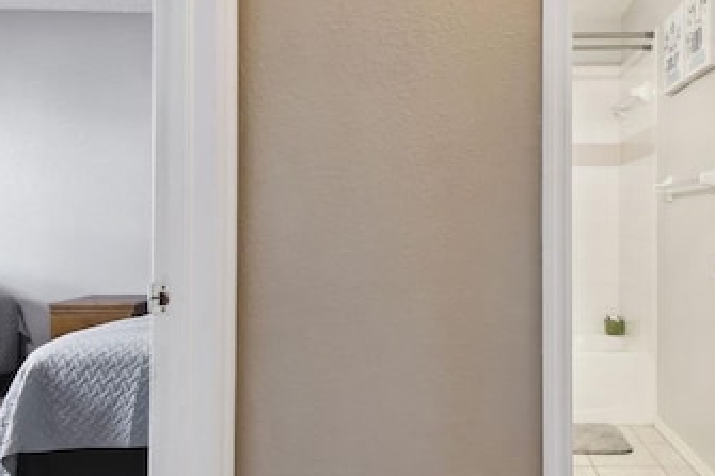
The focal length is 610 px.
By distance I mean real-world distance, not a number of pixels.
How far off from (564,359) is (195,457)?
0.65 meters

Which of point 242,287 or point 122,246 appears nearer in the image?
point 242,287

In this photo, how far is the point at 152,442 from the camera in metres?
1.11

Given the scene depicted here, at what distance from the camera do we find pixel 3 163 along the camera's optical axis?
14.4 ft

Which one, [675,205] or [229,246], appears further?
[675,205]

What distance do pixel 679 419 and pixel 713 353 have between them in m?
0.54

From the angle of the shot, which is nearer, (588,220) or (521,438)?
(521,438)

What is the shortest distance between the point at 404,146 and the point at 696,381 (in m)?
2.05

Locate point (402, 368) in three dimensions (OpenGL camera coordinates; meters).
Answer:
(0.09, -0.23, -1.09)

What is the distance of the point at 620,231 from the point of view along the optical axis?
11.9ft

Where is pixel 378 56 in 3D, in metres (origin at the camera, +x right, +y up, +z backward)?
(0.04, 0.33, -1.09)

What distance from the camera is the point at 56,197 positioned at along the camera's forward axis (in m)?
4.37

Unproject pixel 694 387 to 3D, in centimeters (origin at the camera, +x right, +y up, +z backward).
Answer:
(145, -65, -242)

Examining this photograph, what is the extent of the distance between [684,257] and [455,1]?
6.80 ft

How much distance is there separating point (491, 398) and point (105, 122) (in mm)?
3878

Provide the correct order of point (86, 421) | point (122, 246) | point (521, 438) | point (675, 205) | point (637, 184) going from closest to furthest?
1. point (521, 438)
2. point (86, 421)
3. point (675, 205)
4. point (637, 184)
5. point (122, 246)

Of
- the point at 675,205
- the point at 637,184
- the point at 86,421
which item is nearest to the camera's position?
the point at 86,421

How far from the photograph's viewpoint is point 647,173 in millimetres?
3204

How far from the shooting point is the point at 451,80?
1.07 meters

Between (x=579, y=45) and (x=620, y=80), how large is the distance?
1.76ft

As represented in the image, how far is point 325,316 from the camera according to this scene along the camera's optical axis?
3.64 feet

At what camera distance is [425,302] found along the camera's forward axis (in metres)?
1.08

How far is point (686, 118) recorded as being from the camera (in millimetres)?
2516
